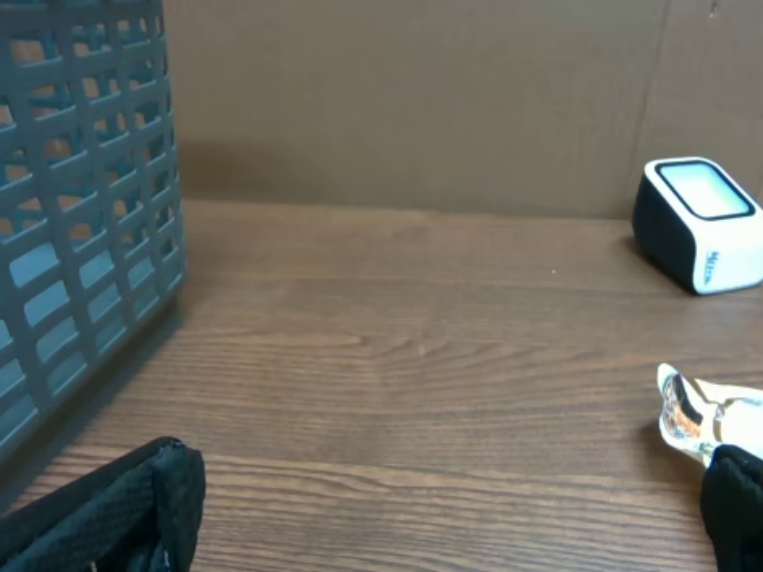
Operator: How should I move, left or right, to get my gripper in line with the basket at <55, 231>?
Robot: Left
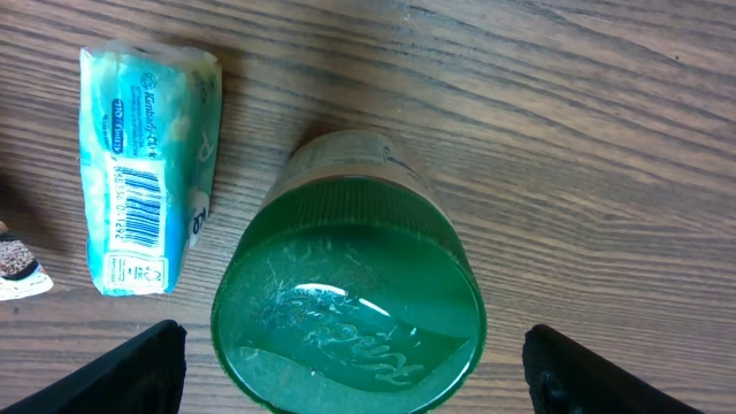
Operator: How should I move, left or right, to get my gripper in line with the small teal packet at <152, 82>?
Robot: Left
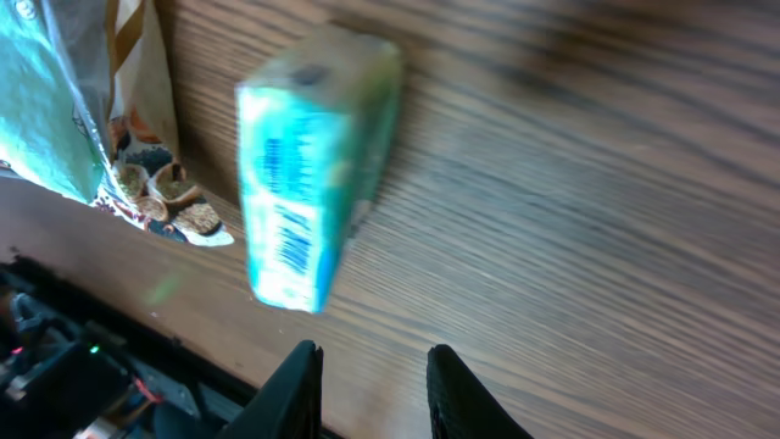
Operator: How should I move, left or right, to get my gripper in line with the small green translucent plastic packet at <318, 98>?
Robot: Left
